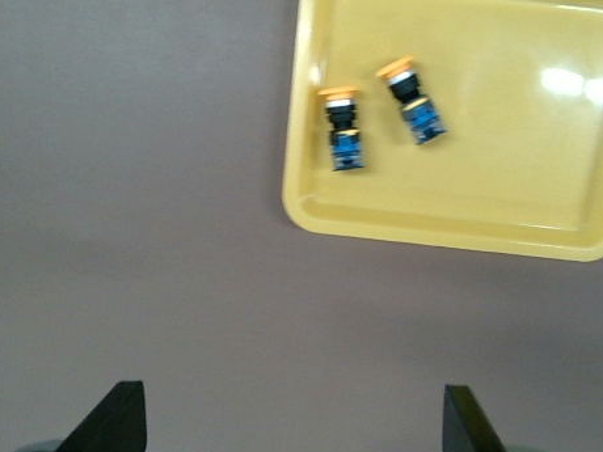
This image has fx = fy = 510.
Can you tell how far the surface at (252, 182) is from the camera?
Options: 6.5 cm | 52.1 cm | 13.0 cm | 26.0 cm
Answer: 52.1 cm
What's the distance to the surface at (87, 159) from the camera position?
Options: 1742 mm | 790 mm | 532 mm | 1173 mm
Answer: 532 mm
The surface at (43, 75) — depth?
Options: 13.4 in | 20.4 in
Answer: 20.4 in
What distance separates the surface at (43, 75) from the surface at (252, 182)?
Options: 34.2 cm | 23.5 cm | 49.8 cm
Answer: 23.5 cm
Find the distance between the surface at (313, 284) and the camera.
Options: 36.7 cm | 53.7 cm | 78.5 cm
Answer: 53.7 cm
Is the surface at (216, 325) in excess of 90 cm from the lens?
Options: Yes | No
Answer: No
